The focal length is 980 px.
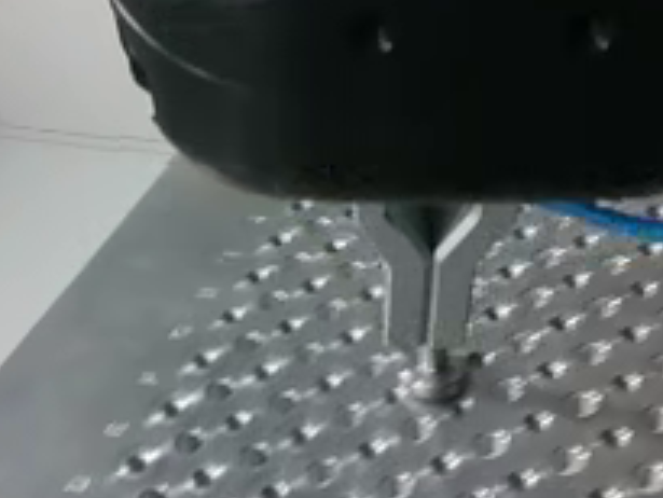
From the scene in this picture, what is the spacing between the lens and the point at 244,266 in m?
0.329

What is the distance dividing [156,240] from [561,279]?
0.459 ft

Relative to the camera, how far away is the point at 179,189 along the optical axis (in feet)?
1.217

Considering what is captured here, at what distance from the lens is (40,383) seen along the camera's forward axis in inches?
11.69

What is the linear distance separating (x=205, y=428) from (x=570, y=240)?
133 millimetres

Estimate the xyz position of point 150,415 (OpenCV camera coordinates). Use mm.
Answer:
(-52, 48, 282)

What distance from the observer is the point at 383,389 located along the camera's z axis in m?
0.278

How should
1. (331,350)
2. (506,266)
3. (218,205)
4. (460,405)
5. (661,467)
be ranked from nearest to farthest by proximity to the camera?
(661,467)
(460,405)
(331,350)
(506,266)
(218,205)

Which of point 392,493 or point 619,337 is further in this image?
point 619,337

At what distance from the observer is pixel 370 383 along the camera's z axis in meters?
0.280

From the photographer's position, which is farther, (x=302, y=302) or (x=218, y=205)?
(x=218, y=205)

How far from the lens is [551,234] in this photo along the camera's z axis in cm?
32.4

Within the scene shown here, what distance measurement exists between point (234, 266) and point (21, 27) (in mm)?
1426

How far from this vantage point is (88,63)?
1625mm

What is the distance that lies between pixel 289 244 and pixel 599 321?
0.108 metres

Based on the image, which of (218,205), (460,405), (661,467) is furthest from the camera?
(218,205)

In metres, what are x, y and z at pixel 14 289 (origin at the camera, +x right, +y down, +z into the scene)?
(-0.475, 0.061, 1.485)

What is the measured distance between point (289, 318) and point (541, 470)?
0.309 feet

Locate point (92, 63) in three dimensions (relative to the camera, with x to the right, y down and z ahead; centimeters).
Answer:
(-39.1, -30.4, 162.3)

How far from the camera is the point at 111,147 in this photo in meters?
1.745

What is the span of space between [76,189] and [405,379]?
1.468 meters

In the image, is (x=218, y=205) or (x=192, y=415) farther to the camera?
(x=218, y=205)

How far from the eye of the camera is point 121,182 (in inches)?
65.70
